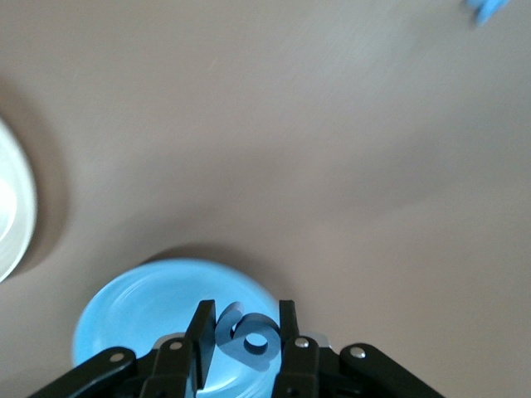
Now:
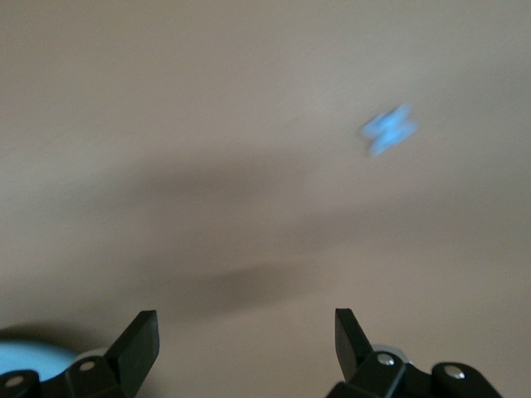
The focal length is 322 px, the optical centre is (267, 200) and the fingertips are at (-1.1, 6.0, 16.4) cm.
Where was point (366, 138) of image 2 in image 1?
[471, 8]
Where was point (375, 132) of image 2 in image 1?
[480, 0]
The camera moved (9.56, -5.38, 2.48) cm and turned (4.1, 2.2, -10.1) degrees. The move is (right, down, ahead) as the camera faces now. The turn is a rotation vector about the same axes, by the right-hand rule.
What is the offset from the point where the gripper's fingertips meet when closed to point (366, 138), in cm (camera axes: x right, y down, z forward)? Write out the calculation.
Same point in image 1: (471, 8)
Lens distortion: small
Without the rotation = (471, 8) rotated by (-4.1, -2.2, 10.1) degrees = (474, 77)
Shift in x = 474 - 366 = 108 px
Pixels from centre = 474 - 267 = 207 px
Depth = (focal length * move right - pixels from centre * move ahead) / shift = (322 * 9.56 - 207 * 2.48) / 108 = (3078.32 - 513.36) / 108 = 2564.96 / 108 = 23.7 cm
Right of the camera = (x - centre x) * depth / focal length = (366 - 267) * 23.7 / 322 = 7.3 cm
Down from the camera = (y - centre y) * depth / focal length = (138 - 200) * 23.7 / 322 = -4.6 cm
Offset = (right, down, depth) - fingertips = (7.3, -4.6, 23.7) - (-1.1, 6.0, 16.4) = (8.4, -10.6, 7.3) cm
If I closed now, would that point be between the fingertips? no
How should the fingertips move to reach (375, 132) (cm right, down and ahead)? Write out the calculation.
Same point in image 1: (480, 0)
Lens distortion: small
Without the rotation = (480, 0) rotated by (-4.1, -2.2, 10.1) degrees = (483, 71)
Shift in x = 483 - 375 = 108 px
Pixels from centre = 483 - 267 = 216 px
Depth = (focal length * move right - pixels from centre * move ahead) / shift = (322 * 9.56 - 216 * 2.48) / 108 = (3078.32 - 535.68) / 108 = 2542.64 / 108 = 23.5 cm
Right of the camera = (x - centre x) * depth / focal length = (375 - 267) * 23.5 / 322 = 7.9 cm
Down from the camera = (y - centre y) * depth / focal length = (132 - 200) * 23.5 / 322 = -5.0 cm
Offset = (right, down, depth) - fingertips = (7.9, -5.0, 23.5) - (-1.1, 6.0, 16.4) = (9.0, -11.0, 7.1) cm
If I closed now, would that point be between the fingertips? no
